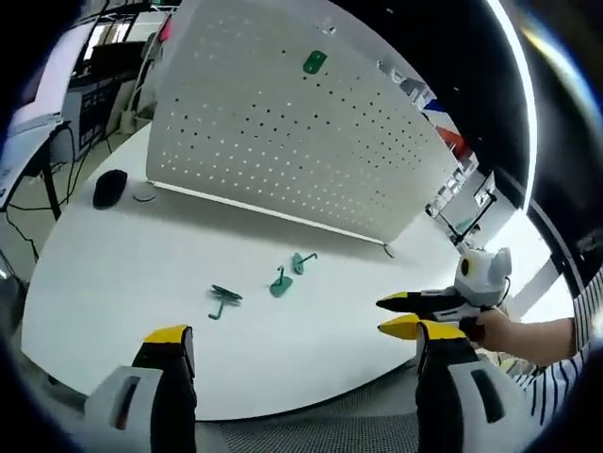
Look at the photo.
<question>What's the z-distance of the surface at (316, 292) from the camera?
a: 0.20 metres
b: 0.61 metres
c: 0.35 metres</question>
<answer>c</answer>
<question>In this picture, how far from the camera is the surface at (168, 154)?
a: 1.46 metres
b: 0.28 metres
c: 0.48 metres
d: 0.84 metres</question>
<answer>b</answer>
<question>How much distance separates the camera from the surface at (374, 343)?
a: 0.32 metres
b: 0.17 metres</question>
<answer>a</answer>
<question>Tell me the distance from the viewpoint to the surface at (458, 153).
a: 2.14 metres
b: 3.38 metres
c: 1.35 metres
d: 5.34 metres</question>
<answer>b</answer>
